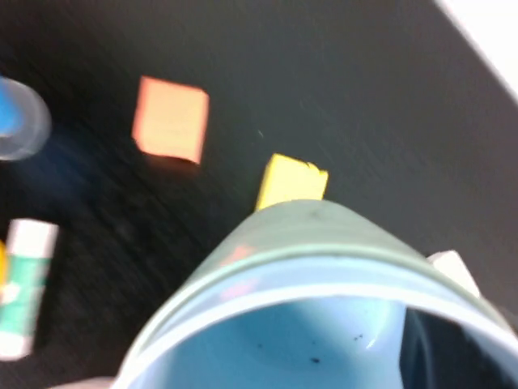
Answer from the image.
**what is distance of point column 485, row 103 to the camera
I need it in millimetres.**
About 394 mm from the camera.

**what is distance of point column 102, row 98 to the camera
I need it in millimetres.**
About 343 mm from the camera.

**what is distance of point column 66, row 268 to the camera
I need it in millimetres.**
About 321 mm from the camera.

**what is distance of point column 244, row 127 to the camera
I need it in millimetres.**
About 356 mm from the camera.

**what is distance of point column 18, row 157 to the camera
I need it in millimetres.**
About 328 mm from the camera.

**what is distance of point column 408, row 17 to the camera
I need it in millimetres.**
About 394 mm from the camera.

**Point column 383, row 116: less than 800 mm from camera? Return a boolean.**
True

